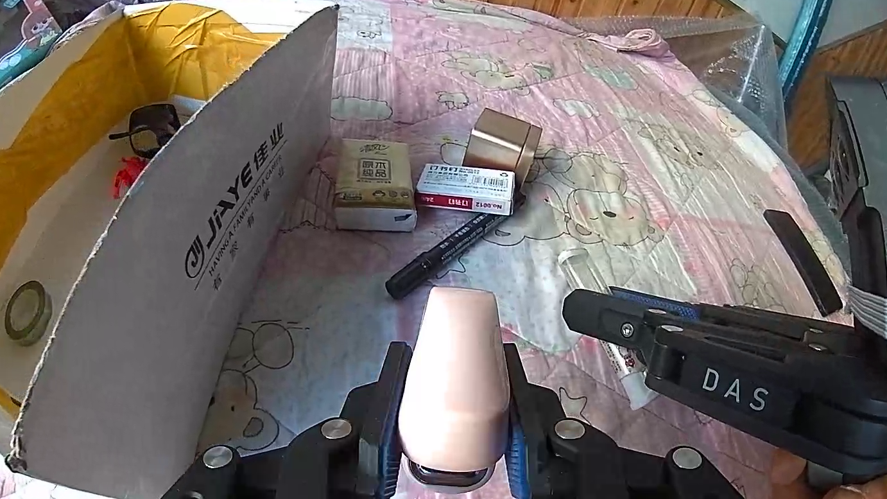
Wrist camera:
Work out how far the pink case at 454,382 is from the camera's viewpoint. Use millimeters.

I'd estimate 85 millimeters.

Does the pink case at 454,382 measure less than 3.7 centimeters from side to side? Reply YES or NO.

YES.

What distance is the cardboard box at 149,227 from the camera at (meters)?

Around 0.100 meters.

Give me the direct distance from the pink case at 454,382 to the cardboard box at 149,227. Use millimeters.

approx 106 millimeters

